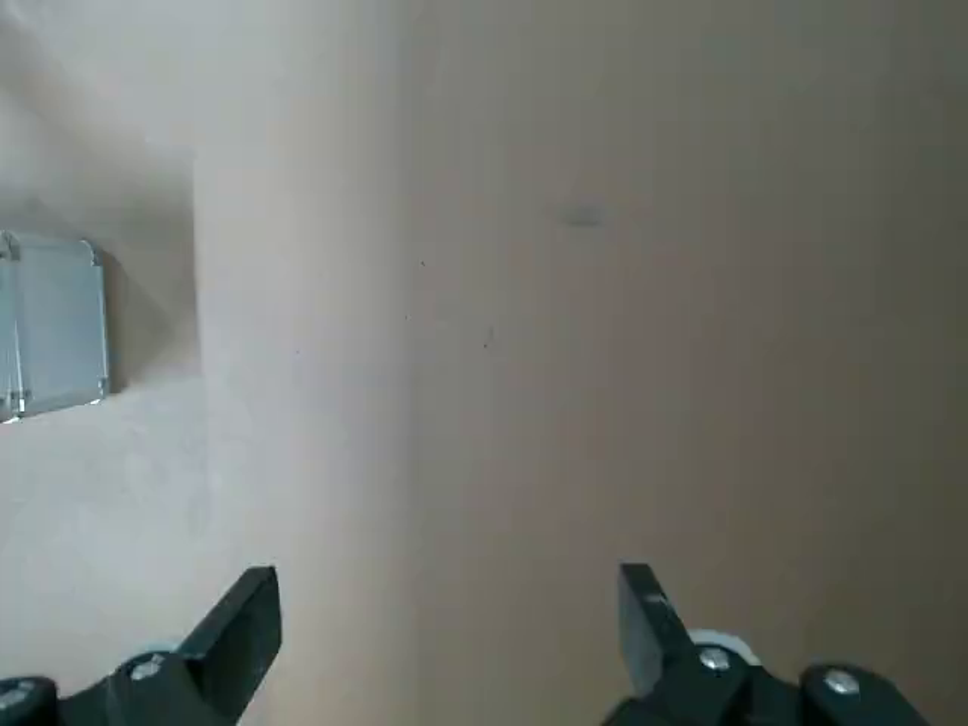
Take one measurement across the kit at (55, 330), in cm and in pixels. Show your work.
Actual size ≈ 15.6 cm
Edges: (55, 238), (55, 410)
Size in the image = 410 - 238 = 172 px
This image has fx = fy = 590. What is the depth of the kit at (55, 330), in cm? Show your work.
Distance = focal length * actual size / size in the image = 590 * 15.6 / 172 = 53.5 cm
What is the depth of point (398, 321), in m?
0.591
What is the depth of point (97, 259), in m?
0.579
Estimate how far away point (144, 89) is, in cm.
57.5
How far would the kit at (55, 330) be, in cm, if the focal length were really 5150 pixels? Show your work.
Distance = focal length * actual size / size in the image = 5150 * 15.6 / 172 = 467.1 cm
